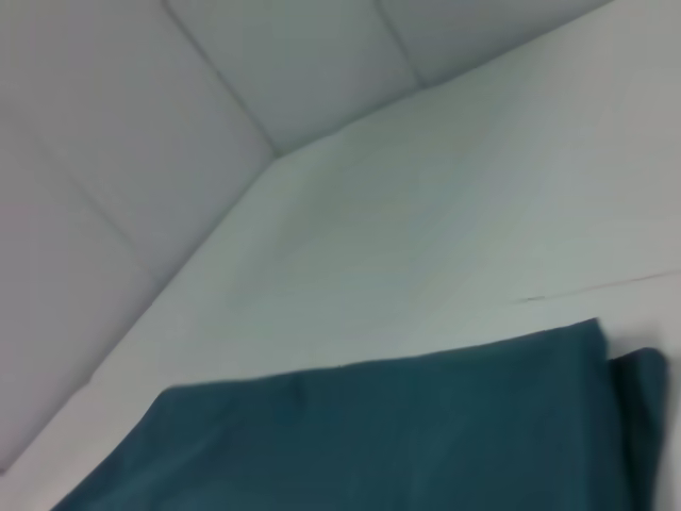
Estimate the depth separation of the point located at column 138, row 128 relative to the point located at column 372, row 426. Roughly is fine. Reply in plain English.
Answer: Depth-wise, the point located at column 138, row 128 exceeds the point located at column 372, row 426 by 63 cm.
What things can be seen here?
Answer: A dark teal cloth, a white surface and a light grey area divided by lines are in view.
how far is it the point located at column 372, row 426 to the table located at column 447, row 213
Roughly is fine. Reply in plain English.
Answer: The distance of the point located at column 372, row 426 from the table located at column 447, row 213 is about 27 cm.
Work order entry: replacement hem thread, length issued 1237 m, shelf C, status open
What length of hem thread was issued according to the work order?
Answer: The work order lists 1237 m of hem thread issued.
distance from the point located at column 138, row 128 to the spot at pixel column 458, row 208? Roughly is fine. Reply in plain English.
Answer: Measured in 3D, the distance from the point located at column 138, row 128 to the spot at pixel column 458, row 208 is 66 cm.
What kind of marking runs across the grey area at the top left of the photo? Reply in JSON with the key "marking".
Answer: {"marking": "thin darker lines dividing it into panels or tiles"}
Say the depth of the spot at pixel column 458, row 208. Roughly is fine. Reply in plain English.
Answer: Measured from the camera, the spot at pixel column 458, row 208 is 65 cm away.
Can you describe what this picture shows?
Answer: A dark teal piece of cloth lies on a plain white surface, with a light grey panelled or tiled area beyond its edge.
